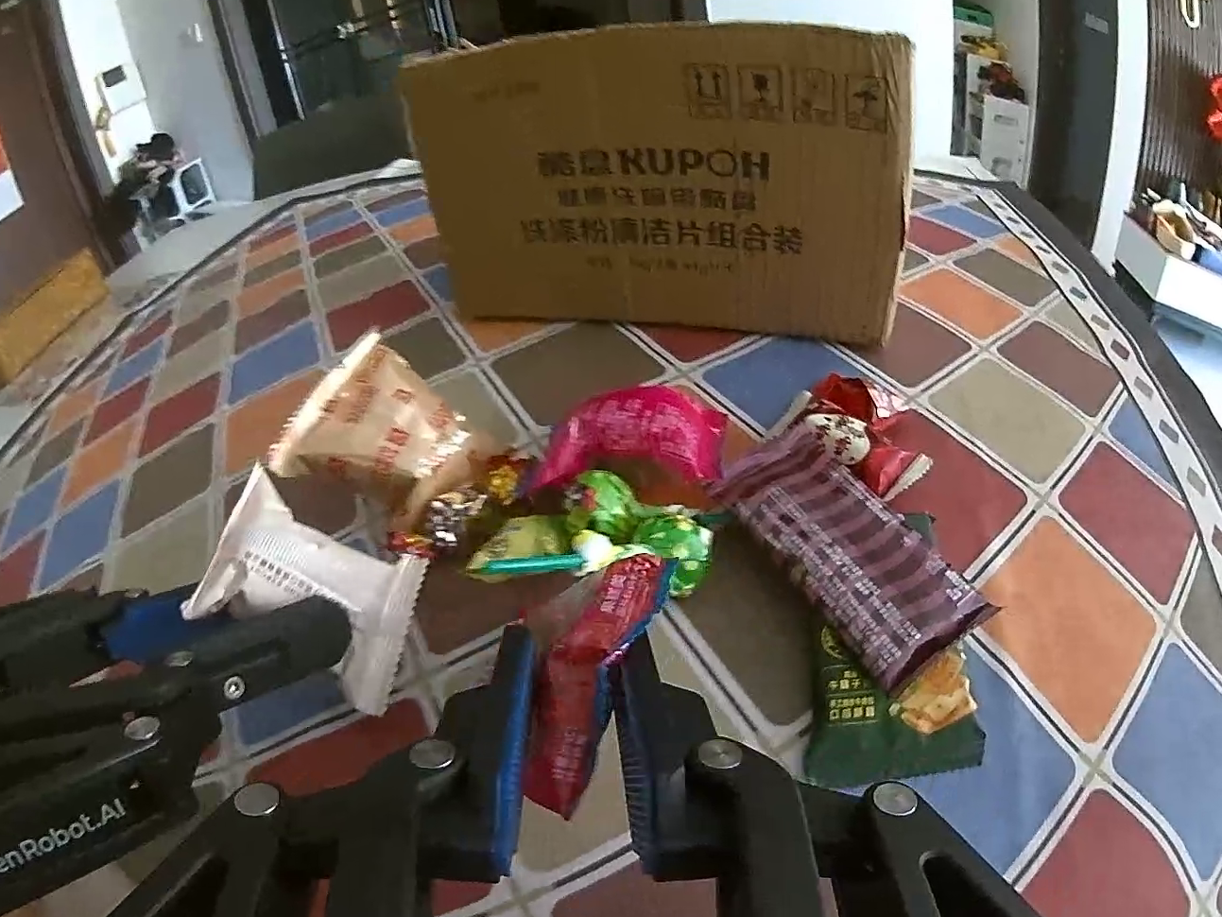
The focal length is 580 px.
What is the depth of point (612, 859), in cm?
12.3
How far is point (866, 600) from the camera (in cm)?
14.2
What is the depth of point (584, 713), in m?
0.103
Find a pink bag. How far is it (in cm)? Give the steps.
Position in the image: (641, 430)
Edges: (551, 437), (725, 434)
Size in the image = sqrt((725 - 551)**2 + (437 - 434)**2) = 174 px
True size ~ 6.0 cm
Distance = focal length * true size / size in the image = 580 * 6.0 / 174 = 20.0 cm
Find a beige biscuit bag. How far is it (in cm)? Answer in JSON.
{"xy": [367, 430], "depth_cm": 19.1}
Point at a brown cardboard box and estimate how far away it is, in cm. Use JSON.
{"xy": [669, 184], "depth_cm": 22.4}
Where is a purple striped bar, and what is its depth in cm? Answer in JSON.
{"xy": [858, 563], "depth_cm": 15.0}
